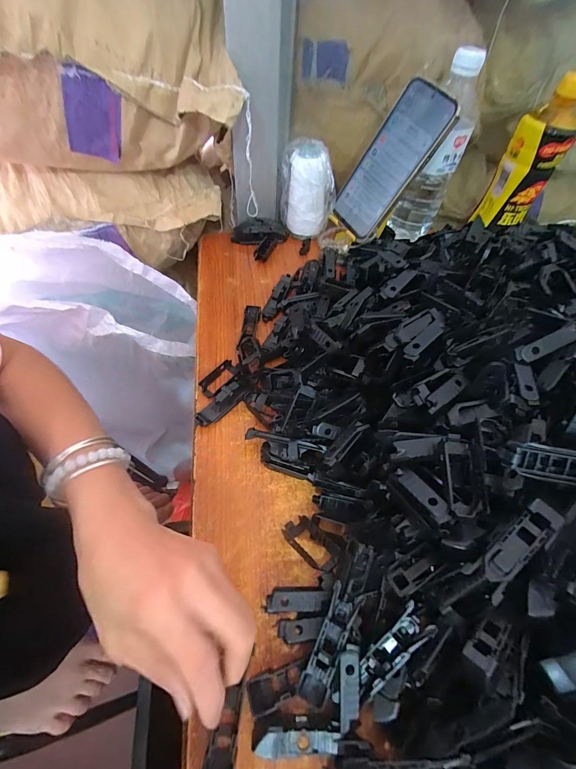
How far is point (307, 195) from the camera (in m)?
0.45
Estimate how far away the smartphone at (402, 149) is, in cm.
42.0
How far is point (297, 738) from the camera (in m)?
0.20
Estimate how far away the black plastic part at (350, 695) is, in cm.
20.2
